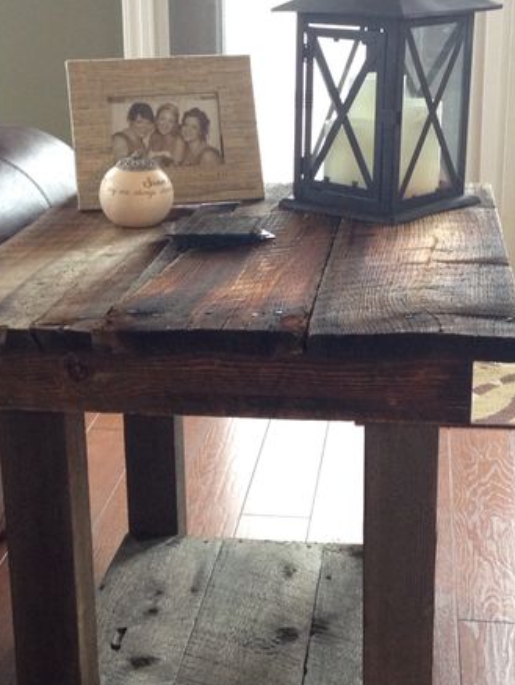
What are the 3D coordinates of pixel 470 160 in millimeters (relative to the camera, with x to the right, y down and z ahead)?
(582, -499, 3310)

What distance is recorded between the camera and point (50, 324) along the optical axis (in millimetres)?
1194

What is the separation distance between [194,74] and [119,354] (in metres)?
0.60

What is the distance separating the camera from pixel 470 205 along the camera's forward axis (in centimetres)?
162

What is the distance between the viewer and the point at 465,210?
160 centimetres

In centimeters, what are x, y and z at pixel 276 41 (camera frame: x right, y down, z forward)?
(5, -83, 332)

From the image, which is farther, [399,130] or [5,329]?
[399,130]

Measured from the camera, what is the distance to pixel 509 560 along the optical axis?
6.69 feet

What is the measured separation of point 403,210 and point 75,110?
459 mm

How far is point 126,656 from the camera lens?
157cm

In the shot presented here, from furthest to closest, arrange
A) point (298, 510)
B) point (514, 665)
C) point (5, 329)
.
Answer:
point (298, 510)
point (514, 665)
point (5, 329)

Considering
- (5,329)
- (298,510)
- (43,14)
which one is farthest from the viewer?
(43,14)

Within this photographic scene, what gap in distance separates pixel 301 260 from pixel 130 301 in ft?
0.76

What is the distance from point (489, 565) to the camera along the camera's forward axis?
2.02 metres

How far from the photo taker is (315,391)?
1.18 metres

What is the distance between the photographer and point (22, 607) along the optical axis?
1.38m

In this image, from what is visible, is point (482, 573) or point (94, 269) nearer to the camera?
point (94, 269)

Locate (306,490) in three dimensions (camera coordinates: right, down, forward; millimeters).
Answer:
(93, 285, 2323)

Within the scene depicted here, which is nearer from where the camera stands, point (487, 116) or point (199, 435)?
point (199, 435)

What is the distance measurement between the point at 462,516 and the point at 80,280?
3.60 ft

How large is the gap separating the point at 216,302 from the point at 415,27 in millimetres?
469

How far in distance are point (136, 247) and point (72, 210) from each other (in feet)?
0.78

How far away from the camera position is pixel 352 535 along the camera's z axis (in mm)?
2141
